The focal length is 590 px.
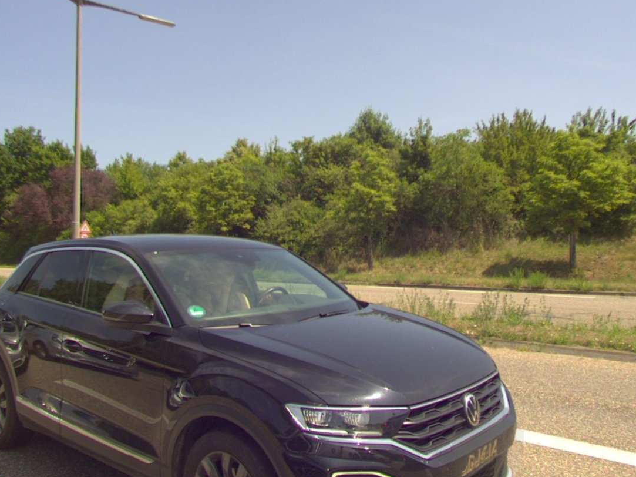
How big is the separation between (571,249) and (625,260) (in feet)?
8.14

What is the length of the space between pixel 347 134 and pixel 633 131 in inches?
711

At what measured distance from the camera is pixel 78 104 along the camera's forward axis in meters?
17.7

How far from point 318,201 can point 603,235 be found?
52.5 feet

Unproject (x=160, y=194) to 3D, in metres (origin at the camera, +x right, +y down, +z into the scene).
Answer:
(-12.12, -3.27, 44.91)

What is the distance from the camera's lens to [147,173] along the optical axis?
59.9 meters

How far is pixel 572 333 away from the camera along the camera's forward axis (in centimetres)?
846

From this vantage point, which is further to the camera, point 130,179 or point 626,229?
point 130,179

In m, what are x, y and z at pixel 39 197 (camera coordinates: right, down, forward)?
(-22.54, -3.21, 47.18)

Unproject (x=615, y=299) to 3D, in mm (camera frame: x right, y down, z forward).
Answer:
(8069, 1594, 16006)

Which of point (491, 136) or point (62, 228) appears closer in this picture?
point (491, 136)

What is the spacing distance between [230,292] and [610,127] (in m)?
37.9

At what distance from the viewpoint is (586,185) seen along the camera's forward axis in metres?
24.7

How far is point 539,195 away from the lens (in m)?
26.2

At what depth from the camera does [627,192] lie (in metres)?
24.4

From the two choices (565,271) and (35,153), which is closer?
(565,271)

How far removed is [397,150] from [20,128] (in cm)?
4092

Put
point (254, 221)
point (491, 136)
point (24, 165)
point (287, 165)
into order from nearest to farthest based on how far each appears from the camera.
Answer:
1. point (491, 136)
2. point (254, 221)
3. point (287, 165)
4. point (24, 165)

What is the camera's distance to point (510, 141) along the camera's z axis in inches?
1296

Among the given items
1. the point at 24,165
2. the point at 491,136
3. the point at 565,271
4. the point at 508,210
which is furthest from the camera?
the point at 24,165

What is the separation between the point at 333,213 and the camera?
94.7ft

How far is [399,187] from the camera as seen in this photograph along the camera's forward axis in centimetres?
3126

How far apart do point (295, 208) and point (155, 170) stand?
2859 cm
